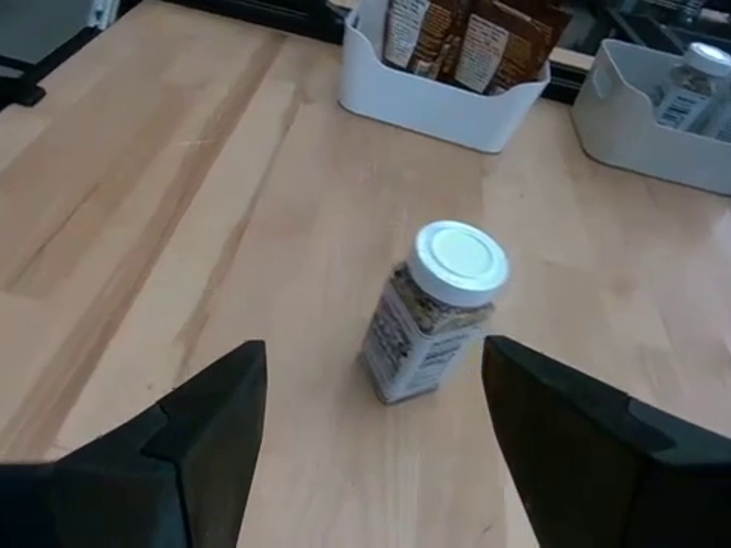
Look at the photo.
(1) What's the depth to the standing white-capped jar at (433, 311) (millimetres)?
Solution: 235
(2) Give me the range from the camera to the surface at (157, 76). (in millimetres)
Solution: 471
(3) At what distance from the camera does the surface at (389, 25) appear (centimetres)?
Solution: 47.7
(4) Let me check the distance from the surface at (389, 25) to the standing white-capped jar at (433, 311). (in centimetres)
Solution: 35.3
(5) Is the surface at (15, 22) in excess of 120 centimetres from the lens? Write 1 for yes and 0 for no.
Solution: 1
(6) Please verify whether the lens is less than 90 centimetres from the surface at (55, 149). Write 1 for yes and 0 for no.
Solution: 1
